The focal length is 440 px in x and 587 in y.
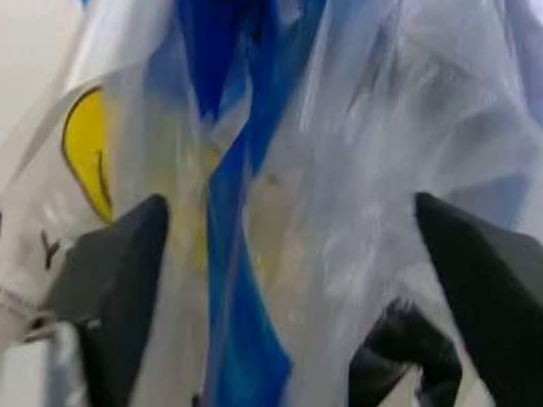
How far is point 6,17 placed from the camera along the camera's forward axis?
265mm

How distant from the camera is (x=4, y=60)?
0.270 metres

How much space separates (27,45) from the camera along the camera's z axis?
0.863 feet

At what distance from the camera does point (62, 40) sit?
0.839ft
